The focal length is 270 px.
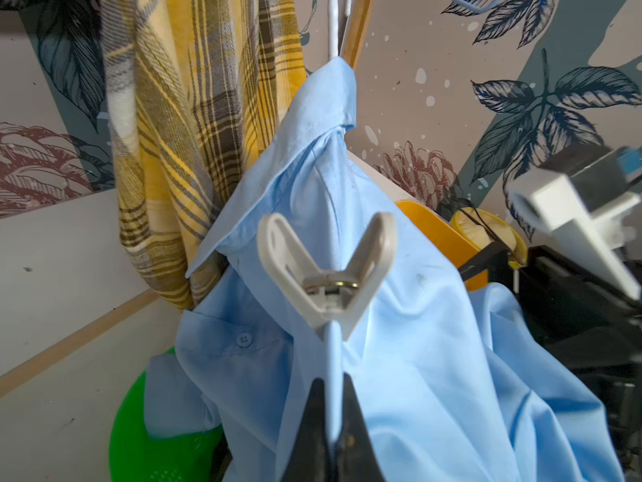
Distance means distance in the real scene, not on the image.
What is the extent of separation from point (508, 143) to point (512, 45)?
0.18 meters

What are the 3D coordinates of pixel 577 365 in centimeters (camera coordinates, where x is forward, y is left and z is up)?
(14.7, -14.1, -6.4)

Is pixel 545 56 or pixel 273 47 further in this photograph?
pixel 545 56

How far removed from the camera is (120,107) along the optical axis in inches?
4.95

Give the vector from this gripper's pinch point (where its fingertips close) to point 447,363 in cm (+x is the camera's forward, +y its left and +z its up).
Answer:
(4.7, -6.5, -1.2)

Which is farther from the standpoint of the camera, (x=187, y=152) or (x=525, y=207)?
(x=525, y=207)

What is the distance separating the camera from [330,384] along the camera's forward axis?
7.4 centimetres

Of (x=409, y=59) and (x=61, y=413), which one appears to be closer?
(x=61, y=413)

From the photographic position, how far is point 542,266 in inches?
8.60

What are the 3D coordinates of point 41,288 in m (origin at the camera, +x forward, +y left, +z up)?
(0.362, 0.367, -0.059)

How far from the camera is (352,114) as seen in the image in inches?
6.72

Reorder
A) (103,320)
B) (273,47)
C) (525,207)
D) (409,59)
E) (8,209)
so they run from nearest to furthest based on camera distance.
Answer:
(525,207) < (103,320) < (273,47) < (8,209) < (409,59)

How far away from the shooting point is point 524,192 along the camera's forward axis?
17.3 centimetres

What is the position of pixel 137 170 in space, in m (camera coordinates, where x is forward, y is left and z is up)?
(0.152, 0.103, 0.037)

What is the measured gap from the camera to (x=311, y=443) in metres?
0.07

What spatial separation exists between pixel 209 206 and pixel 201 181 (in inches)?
0.86

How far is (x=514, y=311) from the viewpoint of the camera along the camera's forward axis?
0.20 metres

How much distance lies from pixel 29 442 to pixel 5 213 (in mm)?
368

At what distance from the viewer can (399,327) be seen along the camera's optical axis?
14.8cm

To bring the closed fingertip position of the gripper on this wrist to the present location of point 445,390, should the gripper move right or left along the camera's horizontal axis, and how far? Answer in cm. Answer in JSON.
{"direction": "right", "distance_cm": 6.2}

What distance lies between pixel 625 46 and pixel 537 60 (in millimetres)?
119

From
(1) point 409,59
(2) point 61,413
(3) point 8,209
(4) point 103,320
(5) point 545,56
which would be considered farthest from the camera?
(1) point 409,59

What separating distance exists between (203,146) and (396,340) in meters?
0.21

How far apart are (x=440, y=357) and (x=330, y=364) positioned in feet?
0.31

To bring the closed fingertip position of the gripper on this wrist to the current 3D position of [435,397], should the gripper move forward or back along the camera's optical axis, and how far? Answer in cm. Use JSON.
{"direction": "forward", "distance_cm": 4.0}

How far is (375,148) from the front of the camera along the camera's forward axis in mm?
842

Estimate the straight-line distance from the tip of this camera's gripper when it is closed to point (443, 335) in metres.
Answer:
0.09
